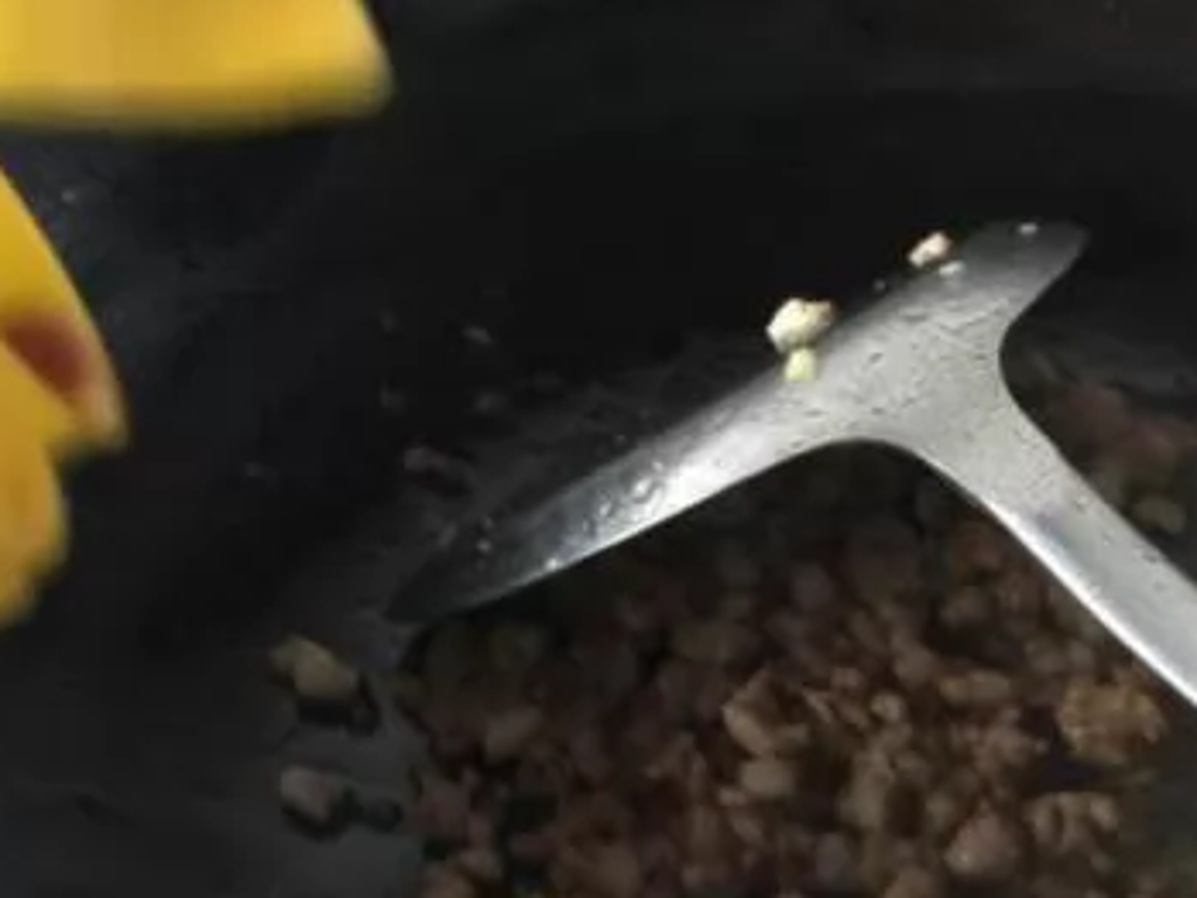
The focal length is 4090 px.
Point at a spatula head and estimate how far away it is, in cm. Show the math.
Pixel: (776, 419)
Endpoints: (399, 618), (1085, 241)
Apparent span = sqrt((1085 - 399)**2 + (618 - 241)**2) = 783 px
True span ~ 9.5 cm
Depth = focal length * true span / apparent span = 4090 * 9.5 / 783 = 49.6 cm
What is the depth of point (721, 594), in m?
0.499
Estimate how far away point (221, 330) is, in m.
0.512
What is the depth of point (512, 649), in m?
0.491
